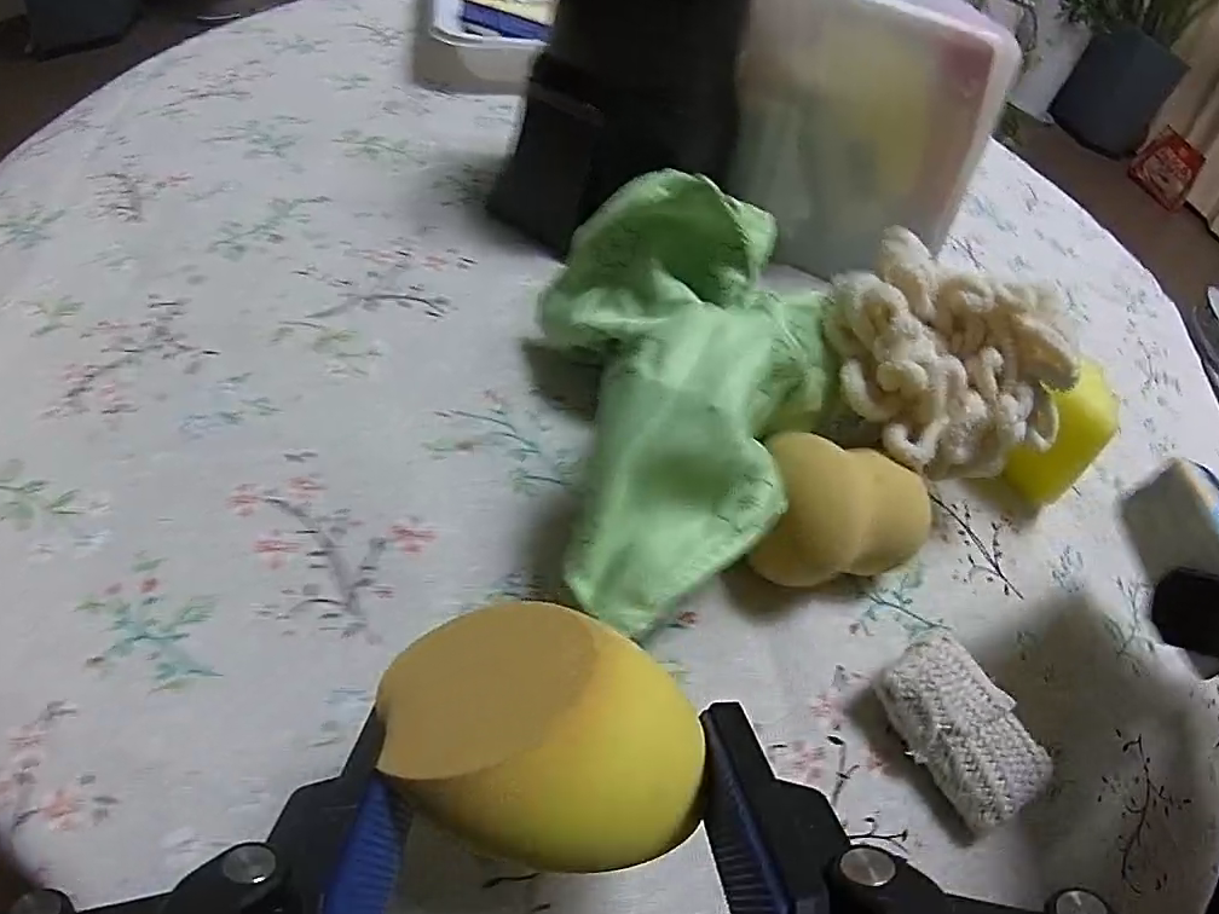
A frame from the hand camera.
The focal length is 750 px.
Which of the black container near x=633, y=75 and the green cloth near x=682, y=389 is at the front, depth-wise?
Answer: the green cloth
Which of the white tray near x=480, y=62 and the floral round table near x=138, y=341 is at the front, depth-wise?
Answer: the floral round table
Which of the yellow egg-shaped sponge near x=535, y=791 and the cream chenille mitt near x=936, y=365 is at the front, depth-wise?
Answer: the yellow egg-shaped sponge
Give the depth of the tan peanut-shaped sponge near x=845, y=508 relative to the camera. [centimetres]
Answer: roughly 17.2cm
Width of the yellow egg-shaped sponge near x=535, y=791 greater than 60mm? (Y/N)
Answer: N
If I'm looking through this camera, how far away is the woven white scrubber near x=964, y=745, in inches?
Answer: roughly 6.2in
